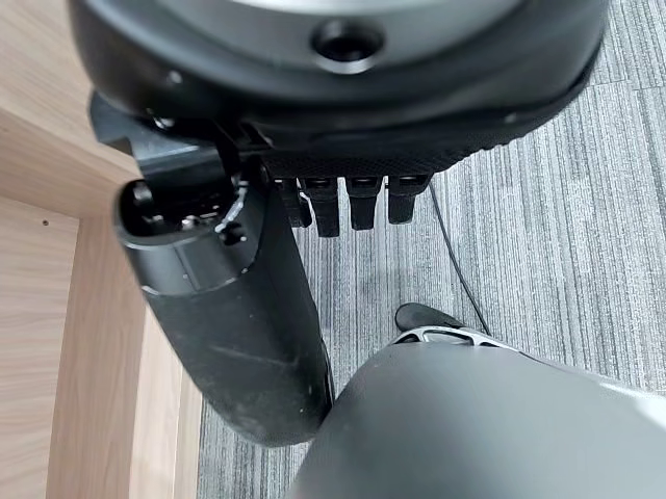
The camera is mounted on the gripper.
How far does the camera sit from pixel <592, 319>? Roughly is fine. 0.53m
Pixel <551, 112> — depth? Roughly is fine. 0.06m
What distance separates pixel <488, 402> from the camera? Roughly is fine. 0.10m
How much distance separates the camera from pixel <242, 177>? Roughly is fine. 0.06m
